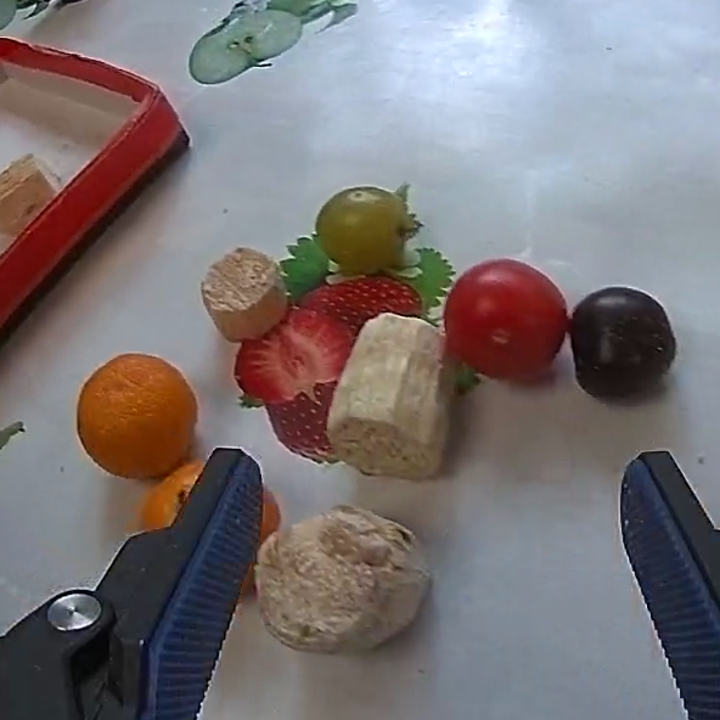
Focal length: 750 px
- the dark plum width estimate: 3 cm
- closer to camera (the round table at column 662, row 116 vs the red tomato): the red tomato
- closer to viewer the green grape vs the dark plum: the dark plum
